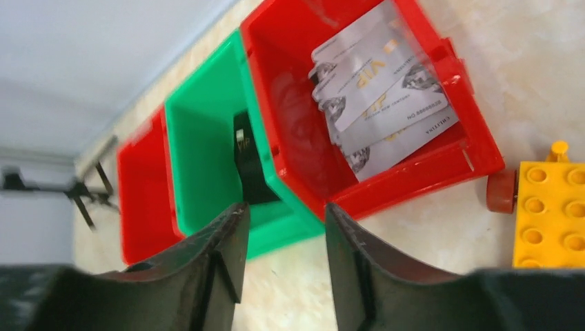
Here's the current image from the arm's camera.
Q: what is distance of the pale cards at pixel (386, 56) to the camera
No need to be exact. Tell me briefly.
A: 24 cm, roughly.
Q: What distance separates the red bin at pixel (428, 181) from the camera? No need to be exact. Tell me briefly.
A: Roughly 18 cm from the viewpoint.
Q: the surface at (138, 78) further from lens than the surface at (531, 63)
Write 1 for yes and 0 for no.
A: 1
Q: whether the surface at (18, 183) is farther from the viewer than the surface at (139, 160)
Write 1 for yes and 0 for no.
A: 1
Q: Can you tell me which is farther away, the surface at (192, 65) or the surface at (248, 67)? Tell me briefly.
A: It's the surface at (192, 65).
